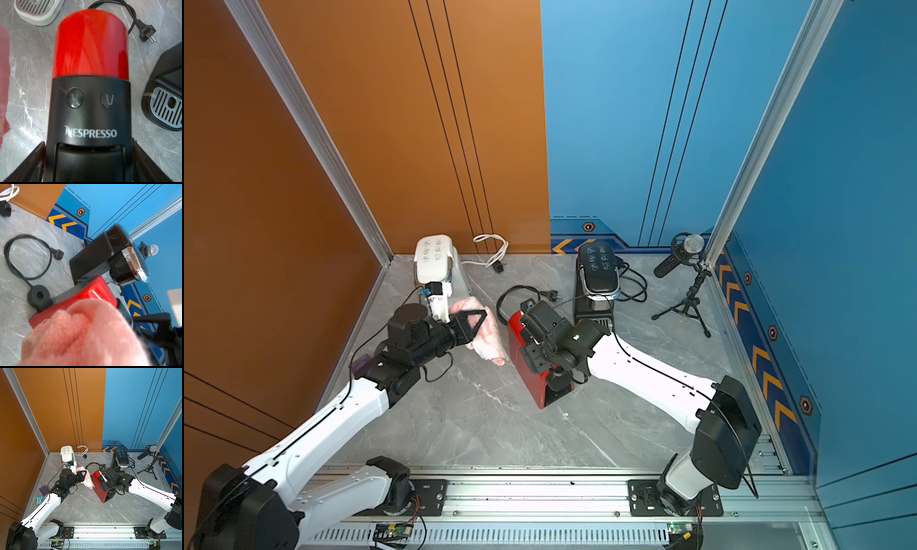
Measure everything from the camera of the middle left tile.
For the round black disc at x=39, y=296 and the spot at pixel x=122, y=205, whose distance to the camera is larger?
As for the round black disc at x=39, y=296 and the spot at pixel x=122, y=205, the farther away is the spot at pixel x=122, y=205.
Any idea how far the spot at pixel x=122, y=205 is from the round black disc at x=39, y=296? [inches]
The straight-line distance between the spot at pixel x=122, y=205 and the round black disc at x=39, y=296 is 23.8in.
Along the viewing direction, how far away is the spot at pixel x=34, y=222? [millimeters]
From the viewpoint of this photo, the spot at pixel x=34, y=222 is 387mm away.
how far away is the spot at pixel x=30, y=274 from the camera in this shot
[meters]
The camera sees the spot at pixel x=30, y=274 at a depth of 0.281m.
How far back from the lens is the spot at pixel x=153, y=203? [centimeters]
The estimated depth of the spot at pixel x=153, y=203 from the camera is 66.1cm.
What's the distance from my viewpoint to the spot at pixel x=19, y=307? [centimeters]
Along the camera's viewing axis, the spot at pixel x=19, y=307 is 22.6cm out.
